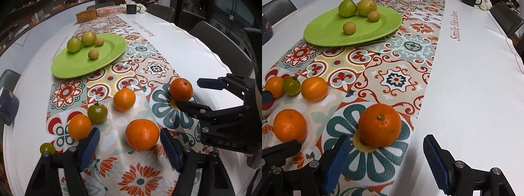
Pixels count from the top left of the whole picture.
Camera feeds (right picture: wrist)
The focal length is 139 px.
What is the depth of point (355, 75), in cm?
18.7
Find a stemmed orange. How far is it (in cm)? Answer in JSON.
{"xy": [380, 128], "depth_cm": 11.4}
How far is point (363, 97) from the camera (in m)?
0.168
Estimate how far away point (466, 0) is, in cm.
51.1
